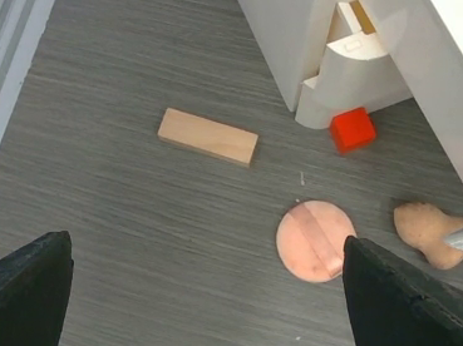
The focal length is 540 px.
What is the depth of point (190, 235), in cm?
41.6
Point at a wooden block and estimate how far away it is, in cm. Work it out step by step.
Location: (201, 134)
Edges: (162, 123), (252, 150)
Size in the image = √((252 − 162)² + (150 − 123)²) = 94 px
Real size ≈ 7.3 cm
Depth = focal length × real size ÷ size in the image = 540 × 7.3 ÷ 94 = 41.9 cm
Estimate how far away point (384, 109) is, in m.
0.429
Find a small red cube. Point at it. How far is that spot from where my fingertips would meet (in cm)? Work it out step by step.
Where the fingertips would meet: pixel (205, 246), depth ≈ 14.9 cm
Small red cube: pixel (353, 131), depth ≈ 40.3 cm
Forward = object depth − fingertip depth = 40.3 − 14.9 = 25.4 cm
Right of the fingertips ≈ 10.6 cm
Down from the fingertips ≈ -5.5 cm
Straight-line distance = √(forward² + right² + down²) = √(25.4² + 10.6² + (-5.5)²) = 28.1 cm
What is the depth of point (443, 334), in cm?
8.5
